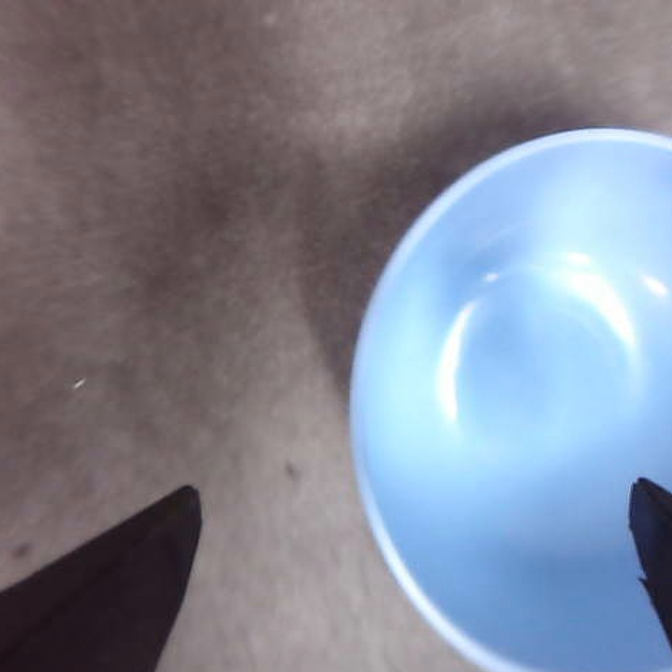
**Question:** The blue bowl at (605,314) closer than 0.2 m to the fingertips?
**Answer:** yes

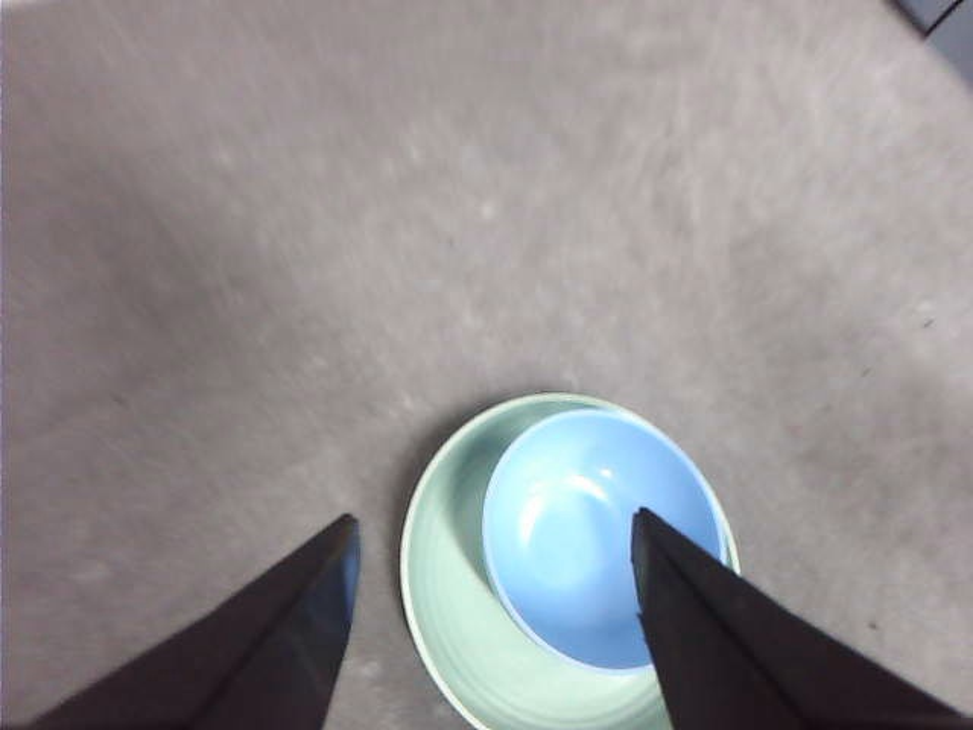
**Question:** The green plate at (505,683) closer than 0.5 m to the fingertips?
**Answer:** yes

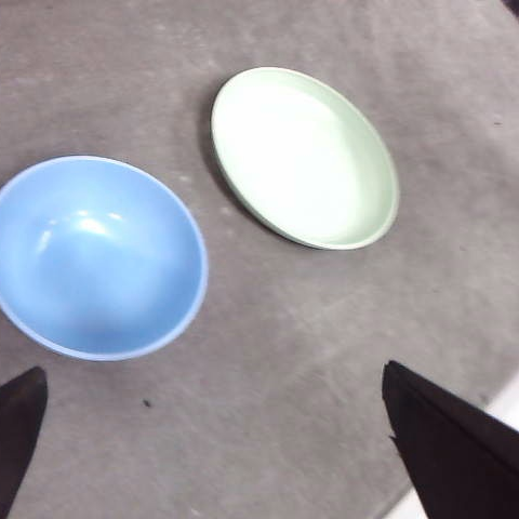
**Question:** The blue bowl at (94,264) closer than 0.13 m to the fingertips?
**Answer:** no

